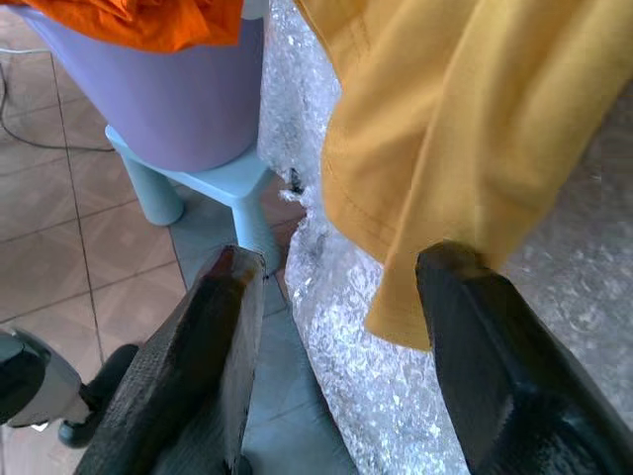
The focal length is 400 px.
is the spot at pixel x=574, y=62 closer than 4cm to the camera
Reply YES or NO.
NO.
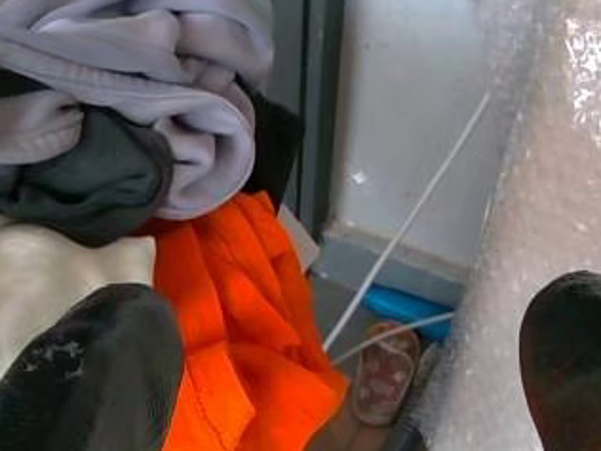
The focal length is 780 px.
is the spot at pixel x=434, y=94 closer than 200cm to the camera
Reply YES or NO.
YES.
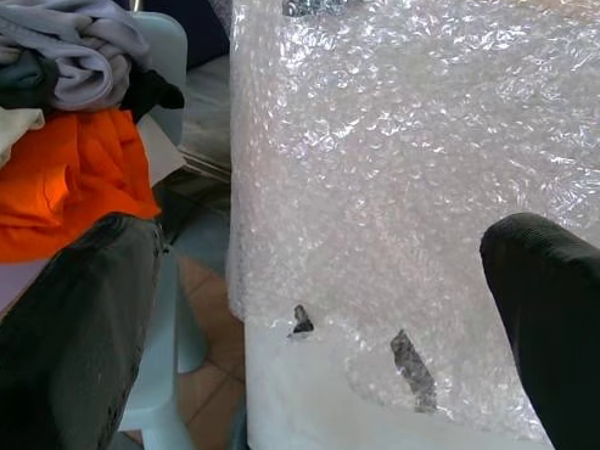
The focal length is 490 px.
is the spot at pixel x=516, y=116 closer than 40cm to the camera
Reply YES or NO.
YES.
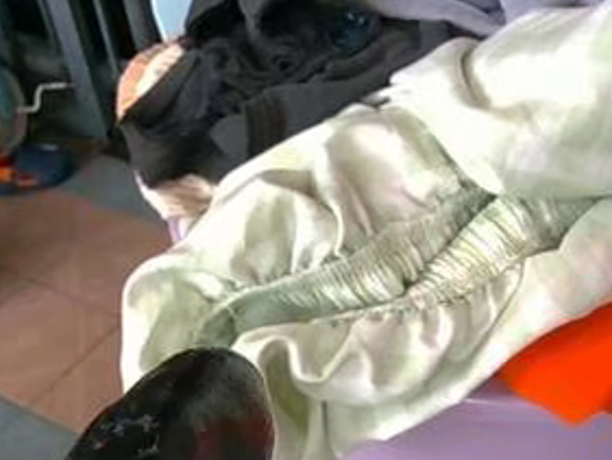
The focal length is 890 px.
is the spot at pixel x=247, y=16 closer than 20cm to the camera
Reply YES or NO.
NO.
